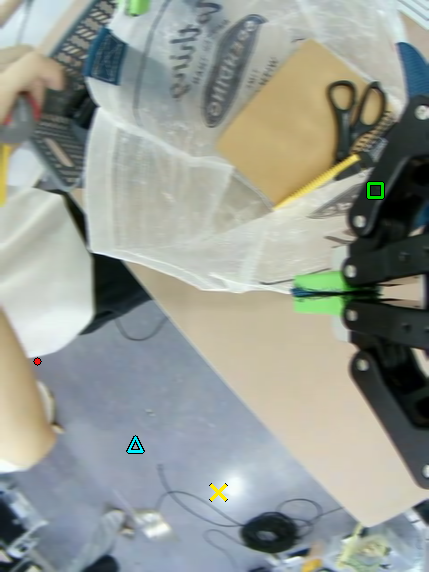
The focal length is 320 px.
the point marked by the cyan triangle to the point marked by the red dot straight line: 87cm
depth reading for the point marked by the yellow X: 160cm
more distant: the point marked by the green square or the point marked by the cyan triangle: the point marked by the cyan triangle
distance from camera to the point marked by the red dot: 193cm
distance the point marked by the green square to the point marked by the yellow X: 191cm
